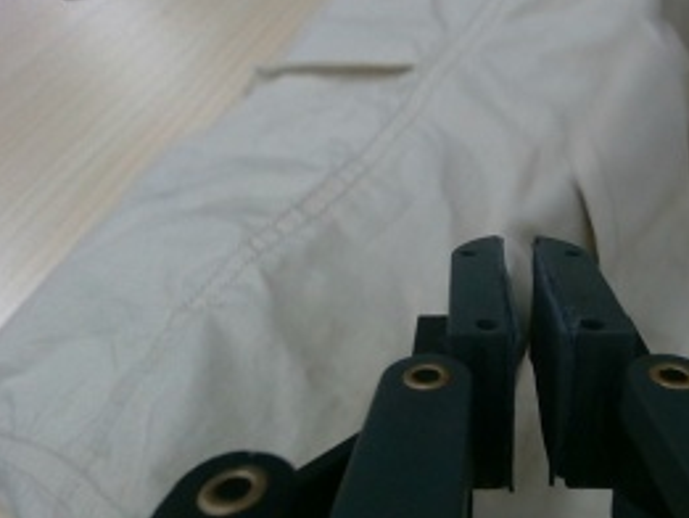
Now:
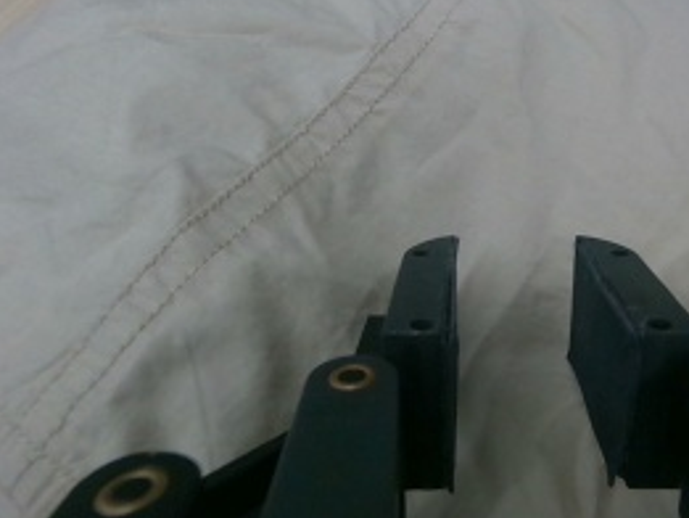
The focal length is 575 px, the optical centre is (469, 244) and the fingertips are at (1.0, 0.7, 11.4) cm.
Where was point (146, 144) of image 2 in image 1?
[173, 279]
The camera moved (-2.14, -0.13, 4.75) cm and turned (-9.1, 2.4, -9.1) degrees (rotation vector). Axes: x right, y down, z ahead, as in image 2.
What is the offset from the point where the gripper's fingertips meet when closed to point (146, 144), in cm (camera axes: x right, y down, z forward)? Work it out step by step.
Same point in image 1: (173, 279)
Lens distortion: too large to triangulate
Estimated depth ≈ 15.5 cm
Right of the camera = (x - centre x) * depth / focal length = (146 - 469) * 15.5 / 575 = -8.7 cm
Down from the camera = (y - centre y) * depth / focal length = (144 - 244) * 15.5 / 575 = -2.7 cm
Offset = (right, down, depth) - fingertips = (-8.7, -2.7, 15.5) - (1.0, 0.7, 11.4) = (-9.7, -3.4, 4.1) cm
Between the fingers? no
